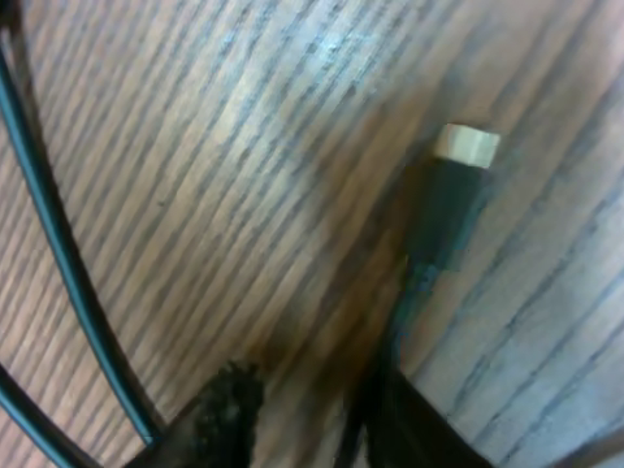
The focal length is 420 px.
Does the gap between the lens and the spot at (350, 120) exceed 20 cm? no
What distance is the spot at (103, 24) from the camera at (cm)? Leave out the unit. 9.2
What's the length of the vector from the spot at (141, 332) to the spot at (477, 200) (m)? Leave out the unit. 0.087
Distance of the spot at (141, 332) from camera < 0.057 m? no
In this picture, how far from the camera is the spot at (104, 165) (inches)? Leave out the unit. 3.9
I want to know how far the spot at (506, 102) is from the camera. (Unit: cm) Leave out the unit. 8.2
